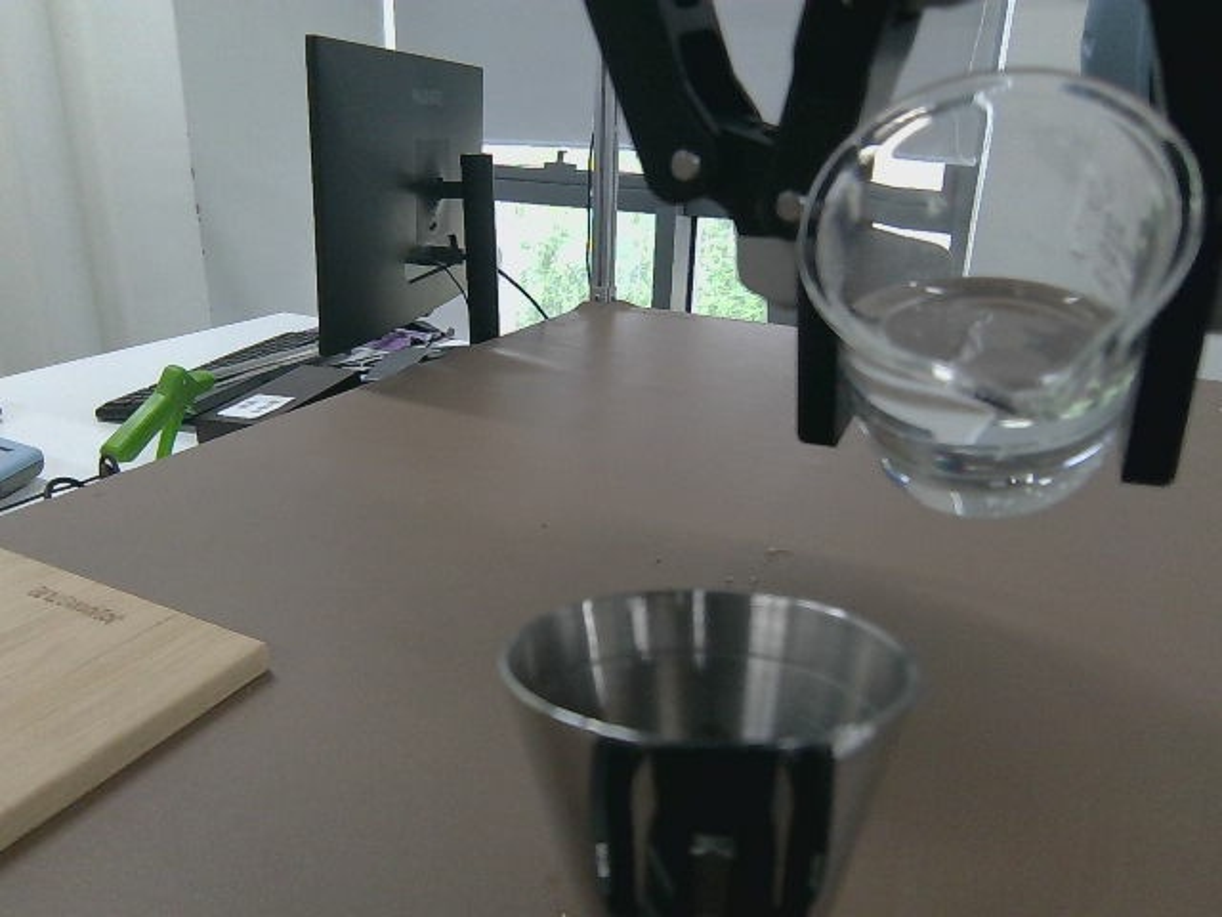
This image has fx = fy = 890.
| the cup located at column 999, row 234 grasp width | 4.8cm |
